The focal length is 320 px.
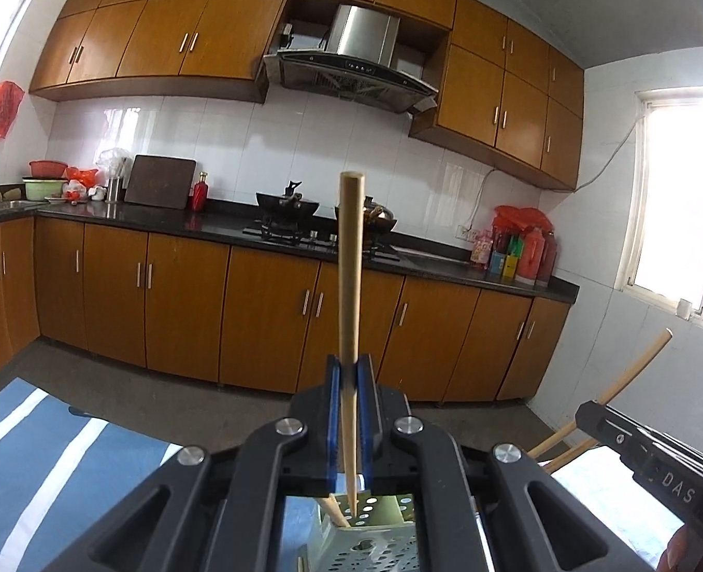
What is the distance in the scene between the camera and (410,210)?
1858 mm

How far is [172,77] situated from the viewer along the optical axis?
1.11 meters

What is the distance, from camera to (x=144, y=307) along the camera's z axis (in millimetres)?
1186

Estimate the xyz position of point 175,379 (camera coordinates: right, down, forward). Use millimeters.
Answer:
(-857, 457, 1335)

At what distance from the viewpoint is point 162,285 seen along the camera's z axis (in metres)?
1.18

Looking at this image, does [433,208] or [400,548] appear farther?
[433,208]

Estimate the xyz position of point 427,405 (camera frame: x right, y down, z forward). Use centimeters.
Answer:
(42.4, 66.5, 166.0)

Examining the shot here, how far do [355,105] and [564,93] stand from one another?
1.40m

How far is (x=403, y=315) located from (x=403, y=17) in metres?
1.58

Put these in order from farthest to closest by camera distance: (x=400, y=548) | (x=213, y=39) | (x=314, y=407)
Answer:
1. (x=213, y=39)
2. (x=400, y=548)
3. (x=314, y=407)

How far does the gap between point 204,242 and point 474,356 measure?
1391 mm

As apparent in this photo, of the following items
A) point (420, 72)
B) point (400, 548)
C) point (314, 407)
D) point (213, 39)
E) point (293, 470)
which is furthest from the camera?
point (420, 72)

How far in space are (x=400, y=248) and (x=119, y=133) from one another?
6.313ft

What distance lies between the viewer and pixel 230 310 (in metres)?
1.27

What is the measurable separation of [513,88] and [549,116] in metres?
0.31

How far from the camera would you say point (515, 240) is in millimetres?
1845

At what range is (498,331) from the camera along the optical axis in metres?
1.53

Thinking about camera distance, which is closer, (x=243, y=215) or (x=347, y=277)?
(x=347, y=277)

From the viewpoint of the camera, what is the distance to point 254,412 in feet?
4.29

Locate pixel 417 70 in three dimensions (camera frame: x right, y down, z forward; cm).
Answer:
(41.6, -133.9, 162.8)

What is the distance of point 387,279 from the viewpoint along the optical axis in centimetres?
135.2

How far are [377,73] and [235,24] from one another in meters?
0.76

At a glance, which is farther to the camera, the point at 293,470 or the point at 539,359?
the point at 539,359
